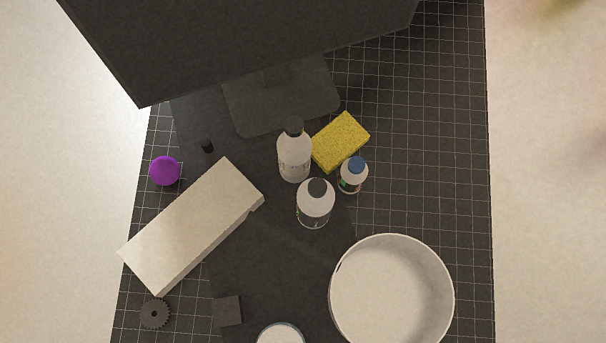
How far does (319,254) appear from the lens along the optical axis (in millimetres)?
802

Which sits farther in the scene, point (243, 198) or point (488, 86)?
point (488, 86)

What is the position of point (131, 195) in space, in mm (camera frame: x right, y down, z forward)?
(-572, 80, 1651)

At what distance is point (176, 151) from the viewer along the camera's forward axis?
3.200 feet

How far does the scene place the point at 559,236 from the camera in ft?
5.35

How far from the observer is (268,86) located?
99.8 centimetres

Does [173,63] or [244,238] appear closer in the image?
[173,63]

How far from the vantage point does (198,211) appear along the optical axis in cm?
89.1

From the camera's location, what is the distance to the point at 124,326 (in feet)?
2.89

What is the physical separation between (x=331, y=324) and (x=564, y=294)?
1.05 metres

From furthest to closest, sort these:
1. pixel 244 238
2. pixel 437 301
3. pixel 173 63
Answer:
pixel 244 238
pixel 437 301
pixel 173 63

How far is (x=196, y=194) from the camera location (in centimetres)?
90.0

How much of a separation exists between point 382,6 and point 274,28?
0.19 meters

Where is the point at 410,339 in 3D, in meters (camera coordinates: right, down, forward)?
(0.191, 0.298, 0.878)

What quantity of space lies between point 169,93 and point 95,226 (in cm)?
93.0

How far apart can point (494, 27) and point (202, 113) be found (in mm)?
1322

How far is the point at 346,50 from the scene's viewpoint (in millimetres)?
1043
